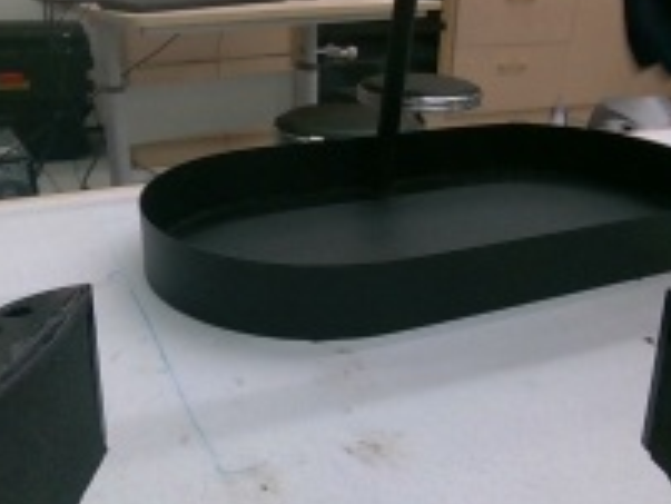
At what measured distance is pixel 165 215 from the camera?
39.3 cm

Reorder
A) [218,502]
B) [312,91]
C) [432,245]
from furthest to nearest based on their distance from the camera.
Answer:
[312,91], [432,245], [218,502]

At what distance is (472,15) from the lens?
2.374 m

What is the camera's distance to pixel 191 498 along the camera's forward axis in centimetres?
19.6

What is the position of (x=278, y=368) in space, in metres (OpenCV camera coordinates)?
(-0.021, 0.043, 0.266)

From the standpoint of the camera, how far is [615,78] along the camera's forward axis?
106.94 inches

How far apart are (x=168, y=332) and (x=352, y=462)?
110 mm

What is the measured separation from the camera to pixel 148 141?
1952mm

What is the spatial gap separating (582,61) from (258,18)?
4.881ft

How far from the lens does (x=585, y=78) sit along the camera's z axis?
2.655m

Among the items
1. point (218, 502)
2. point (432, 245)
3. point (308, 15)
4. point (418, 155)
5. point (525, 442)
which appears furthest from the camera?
point (308, 15)

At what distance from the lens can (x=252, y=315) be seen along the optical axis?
0.286 meters

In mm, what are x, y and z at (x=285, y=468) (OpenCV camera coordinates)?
(-15, 64, 211)

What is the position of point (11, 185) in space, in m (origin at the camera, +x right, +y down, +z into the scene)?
(-0.741, -0.152, 1.633)

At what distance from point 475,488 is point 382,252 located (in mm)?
190

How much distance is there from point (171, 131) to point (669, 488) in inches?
78.11

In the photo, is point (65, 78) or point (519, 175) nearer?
point (519, 175)

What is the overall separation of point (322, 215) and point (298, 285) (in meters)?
0.155

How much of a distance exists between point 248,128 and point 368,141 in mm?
1739

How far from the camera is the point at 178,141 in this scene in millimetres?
1985

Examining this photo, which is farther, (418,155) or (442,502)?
(418,155)

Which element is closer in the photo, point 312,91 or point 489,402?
point 489,402

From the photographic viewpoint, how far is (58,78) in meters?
2.432
